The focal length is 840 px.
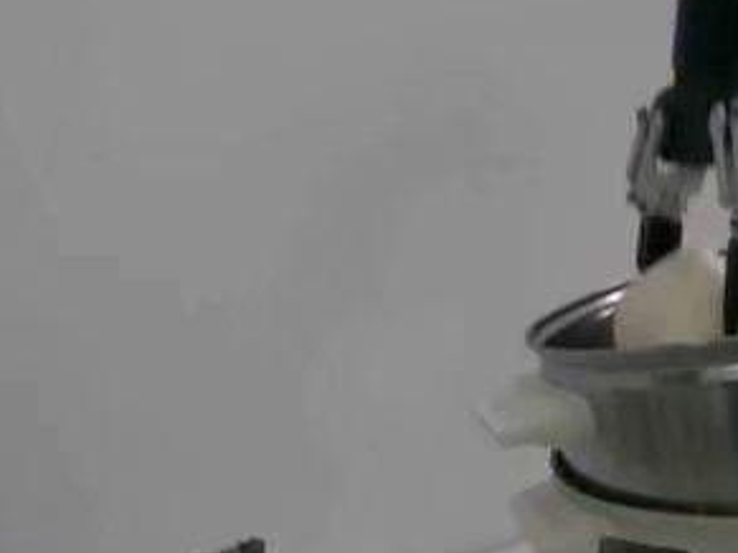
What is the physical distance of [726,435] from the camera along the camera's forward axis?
1.040 ft

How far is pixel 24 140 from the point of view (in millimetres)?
699

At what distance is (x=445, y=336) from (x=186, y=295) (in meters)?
0.22

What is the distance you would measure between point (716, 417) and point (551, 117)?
0.44 m

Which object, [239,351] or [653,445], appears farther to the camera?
[239,351]

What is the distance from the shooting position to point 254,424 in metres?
0.72

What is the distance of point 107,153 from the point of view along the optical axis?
0.70m

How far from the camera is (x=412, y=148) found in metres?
0.71

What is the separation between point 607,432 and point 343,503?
405mm

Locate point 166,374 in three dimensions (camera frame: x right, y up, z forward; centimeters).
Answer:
(-17.4, -8.4, 71.3)

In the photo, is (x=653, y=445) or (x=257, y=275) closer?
(x=653, y=445)

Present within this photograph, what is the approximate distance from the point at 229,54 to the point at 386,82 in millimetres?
130

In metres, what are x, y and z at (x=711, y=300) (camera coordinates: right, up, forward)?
(0.162, -0.012, 0.390)

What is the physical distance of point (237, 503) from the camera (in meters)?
0.72

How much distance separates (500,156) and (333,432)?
27.6cm

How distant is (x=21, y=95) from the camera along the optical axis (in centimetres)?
69.6

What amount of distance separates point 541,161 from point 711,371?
0.42 m

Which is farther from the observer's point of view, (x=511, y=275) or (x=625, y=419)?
(x=511, y=275)

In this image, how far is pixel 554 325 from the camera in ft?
1.59

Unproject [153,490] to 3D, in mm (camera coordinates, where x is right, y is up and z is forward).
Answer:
(-188, -187, 718)

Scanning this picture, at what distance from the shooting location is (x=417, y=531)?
2.393 ft
